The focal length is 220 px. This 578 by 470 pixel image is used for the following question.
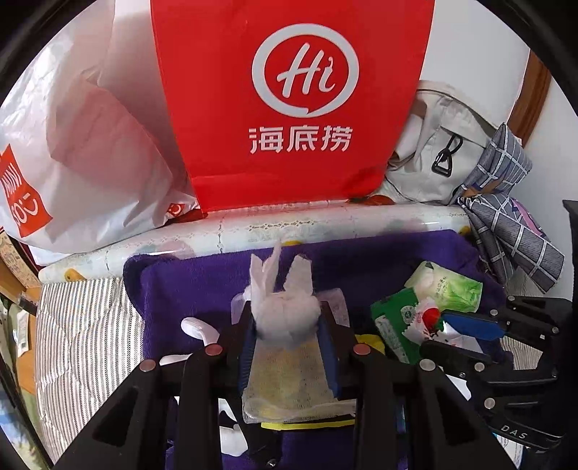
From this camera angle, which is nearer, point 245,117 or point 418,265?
point 245,117

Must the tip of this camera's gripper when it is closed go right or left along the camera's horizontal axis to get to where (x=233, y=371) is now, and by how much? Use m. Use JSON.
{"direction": "left", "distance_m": 0.019}

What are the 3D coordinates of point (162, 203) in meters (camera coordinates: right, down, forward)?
(-0.135, -0.053, 0.214)

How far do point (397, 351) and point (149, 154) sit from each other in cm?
28.9

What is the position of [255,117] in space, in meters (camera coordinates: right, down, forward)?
(-0.025, -0.111, 0.160)

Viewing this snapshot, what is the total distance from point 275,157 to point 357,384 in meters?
0.193

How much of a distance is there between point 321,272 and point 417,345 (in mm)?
105

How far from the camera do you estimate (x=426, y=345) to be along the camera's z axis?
0.120 meters

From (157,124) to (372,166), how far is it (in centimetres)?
24.5

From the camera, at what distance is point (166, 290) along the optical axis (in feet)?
0.542

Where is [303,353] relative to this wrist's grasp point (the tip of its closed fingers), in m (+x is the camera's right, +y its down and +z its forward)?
(0.012, 0.032, 0.003)

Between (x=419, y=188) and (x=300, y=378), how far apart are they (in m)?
0.283

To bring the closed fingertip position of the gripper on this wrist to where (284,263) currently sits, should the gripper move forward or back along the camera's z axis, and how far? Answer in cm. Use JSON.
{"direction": "forward", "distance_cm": 5.3}

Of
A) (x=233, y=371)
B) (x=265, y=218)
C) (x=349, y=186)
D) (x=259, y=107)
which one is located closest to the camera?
(x=233, y=371)

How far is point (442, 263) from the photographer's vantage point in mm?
212

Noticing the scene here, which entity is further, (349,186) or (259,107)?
(349,186)

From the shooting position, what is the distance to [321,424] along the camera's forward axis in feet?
0.377

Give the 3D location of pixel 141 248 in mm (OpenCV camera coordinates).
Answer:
(-134, -3, 176)

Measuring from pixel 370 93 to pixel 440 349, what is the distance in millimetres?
209

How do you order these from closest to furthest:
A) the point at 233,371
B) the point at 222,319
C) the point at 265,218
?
1. the point at 233,371
2. the point at 222,319
3. the point at 265,218

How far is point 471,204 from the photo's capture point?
21.9 cm

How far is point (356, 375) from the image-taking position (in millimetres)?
70

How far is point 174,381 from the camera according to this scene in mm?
66

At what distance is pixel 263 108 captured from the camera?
0.504 feet

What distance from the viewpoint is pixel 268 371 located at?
12.3cm

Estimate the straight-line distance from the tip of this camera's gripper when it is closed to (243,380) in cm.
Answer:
6.2

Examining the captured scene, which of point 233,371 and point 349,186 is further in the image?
point 349,186
